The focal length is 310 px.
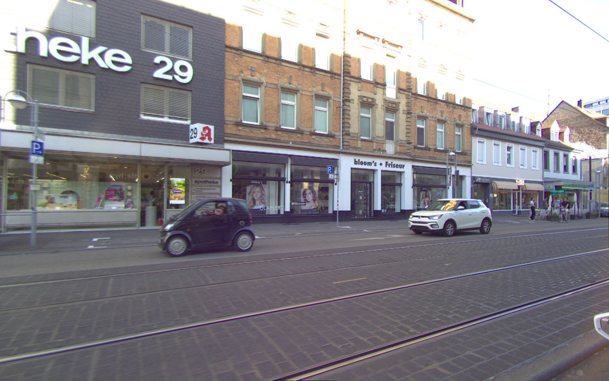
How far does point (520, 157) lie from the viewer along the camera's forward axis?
1229 inches

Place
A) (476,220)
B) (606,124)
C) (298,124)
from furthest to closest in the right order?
(606,124) > (298,124) > (476,220)

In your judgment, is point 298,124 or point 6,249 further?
point 298,124

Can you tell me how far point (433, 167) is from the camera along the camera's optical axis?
24.2 meters

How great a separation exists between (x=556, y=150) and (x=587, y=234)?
95.6ft

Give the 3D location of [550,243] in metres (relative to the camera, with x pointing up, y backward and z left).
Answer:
(-1.46, -9.35, -7.31)

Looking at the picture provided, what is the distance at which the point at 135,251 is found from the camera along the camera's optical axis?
881 cm

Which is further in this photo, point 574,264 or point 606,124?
point 606,124

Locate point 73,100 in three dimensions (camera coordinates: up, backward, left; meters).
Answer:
(3.71, -13.06, 9.76)

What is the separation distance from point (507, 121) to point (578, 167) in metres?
22.1

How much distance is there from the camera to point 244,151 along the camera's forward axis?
16.6 m

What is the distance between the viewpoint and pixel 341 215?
64.4 ft

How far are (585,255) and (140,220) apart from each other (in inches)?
667

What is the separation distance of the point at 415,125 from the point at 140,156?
63.0 ft

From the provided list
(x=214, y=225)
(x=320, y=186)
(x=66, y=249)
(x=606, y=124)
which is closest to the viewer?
(x=214, y=225)

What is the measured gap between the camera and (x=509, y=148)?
30258 mm

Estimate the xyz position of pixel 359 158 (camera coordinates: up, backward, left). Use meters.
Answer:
(2.16, -20.51, -3.43)

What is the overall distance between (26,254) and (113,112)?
726 cm

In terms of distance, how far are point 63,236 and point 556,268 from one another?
15.0 metres

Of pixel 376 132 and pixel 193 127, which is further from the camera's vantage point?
pixel 376 132

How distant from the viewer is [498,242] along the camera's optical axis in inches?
390

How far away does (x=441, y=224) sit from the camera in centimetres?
1294

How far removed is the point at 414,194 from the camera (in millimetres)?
25221
